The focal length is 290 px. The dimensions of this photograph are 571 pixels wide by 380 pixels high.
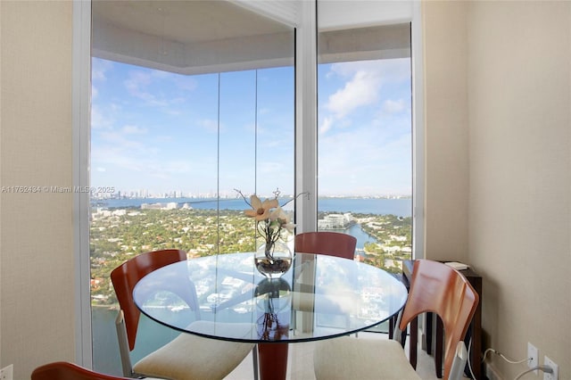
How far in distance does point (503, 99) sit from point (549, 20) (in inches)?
18.2

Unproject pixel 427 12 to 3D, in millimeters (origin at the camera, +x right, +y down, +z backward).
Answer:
(1122, -1396, -2311)

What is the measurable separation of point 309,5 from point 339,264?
2260mm

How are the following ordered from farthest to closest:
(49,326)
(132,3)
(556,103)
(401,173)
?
1. (401,173)
2. (132,3)
3. (49,326)
4. (556,103)

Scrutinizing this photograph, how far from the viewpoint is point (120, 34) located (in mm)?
1956

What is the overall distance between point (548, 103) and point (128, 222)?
2493mm

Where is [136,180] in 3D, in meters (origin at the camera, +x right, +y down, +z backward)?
(-1.02, -0.06, -2.02)

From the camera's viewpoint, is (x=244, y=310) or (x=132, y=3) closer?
(x=244, y=310)

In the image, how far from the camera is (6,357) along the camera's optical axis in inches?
57.6

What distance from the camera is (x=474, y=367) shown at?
6.14ft

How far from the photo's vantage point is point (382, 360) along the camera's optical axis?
1275 millimetres

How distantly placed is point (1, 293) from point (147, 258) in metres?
0.68

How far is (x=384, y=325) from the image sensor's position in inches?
101

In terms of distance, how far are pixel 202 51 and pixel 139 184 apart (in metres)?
1.16

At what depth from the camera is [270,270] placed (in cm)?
144

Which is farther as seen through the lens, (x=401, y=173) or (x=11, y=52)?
(x=401, y=173)

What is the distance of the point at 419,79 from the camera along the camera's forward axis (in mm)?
2402

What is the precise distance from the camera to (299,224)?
104 inches

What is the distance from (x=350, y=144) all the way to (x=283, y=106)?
688 mm

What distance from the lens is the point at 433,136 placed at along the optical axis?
2.32 meters

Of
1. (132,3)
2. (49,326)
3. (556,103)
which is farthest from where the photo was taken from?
(132,3)

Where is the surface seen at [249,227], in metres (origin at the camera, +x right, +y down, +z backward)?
(-0.32, 0.33, -2.59)

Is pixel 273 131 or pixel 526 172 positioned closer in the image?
pixel 526 172
